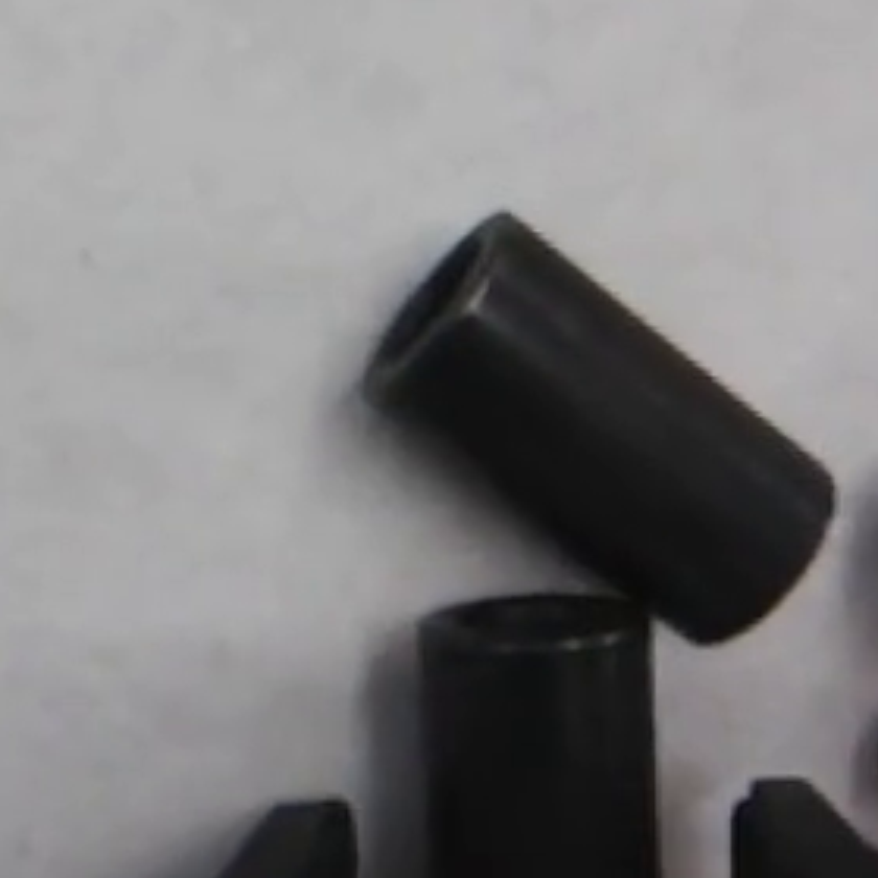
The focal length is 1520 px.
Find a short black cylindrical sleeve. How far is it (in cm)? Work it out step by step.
Location: (540, 848)
Endpoints: (426, 850), (657, 841)
Apparent span = √((657 - 426)² + (850 - 841)²) = 231 px
Physical span ≈ 1.7 cm
Distance from the camera = focal length × physical span / apparent span = 1520 × 1.7 / 231 = 11.2 cm
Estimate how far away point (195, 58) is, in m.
0.11
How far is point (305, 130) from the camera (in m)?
0.11
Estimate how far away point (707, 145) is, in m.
0.12
